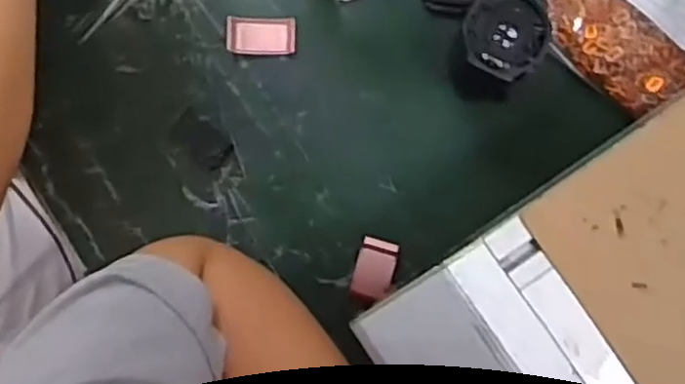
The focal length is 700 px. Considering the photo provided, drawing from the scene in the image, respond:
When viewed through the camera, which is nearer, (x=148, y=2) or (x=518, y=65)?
(x=518, y=65)

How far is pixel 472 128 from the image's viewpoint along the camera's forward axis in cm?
44.8

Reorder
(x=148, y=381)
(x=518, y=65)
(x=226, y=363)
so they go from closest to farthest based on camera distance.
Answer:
1. (x=148, y=381)
2. (x=226, y=363)
3. (x=518, y=65)

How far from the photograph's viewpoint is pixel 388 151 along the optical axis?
45.0 centimetres

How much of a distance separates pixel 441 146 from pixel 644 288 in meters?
0.183

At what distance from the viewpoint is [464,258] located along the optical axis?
29.9 centimetres

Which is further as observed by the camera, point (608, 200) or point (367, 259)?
point (367, 259)

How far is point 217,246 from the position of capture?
0.378 m

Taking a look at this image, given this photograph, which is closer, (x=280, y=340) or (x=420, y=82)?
(x=280, y=340)

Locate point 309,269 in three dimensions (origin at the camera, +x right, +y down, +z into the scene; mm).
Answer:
(-21, 50, 450)

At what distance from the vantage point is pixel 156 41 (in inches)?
18.17

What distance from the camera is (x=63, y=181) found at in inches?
17.87

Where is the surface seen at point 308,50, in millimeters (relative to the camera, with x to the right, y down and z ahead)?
(-22, -93, 459)

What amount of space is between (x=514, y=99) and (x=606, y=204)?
0.163 m

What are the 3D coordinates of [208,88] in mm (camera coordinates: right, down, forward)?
(-88, -68, 457)

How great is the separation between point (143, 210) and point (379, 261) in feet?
0.510

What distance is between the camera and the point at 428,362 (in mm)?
309

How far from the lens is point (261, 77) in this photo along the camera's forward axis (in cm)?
45.8

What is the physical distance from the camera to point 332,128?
1.481 ft

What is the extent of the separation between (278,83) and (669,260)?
26.3 centimetres

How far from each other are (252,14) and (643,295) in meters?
0.299

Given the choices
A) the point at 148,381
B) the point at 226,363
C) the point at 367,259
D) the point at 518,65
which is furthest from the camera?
the point at 367,259

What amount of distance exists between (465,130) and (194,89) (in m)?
0.178
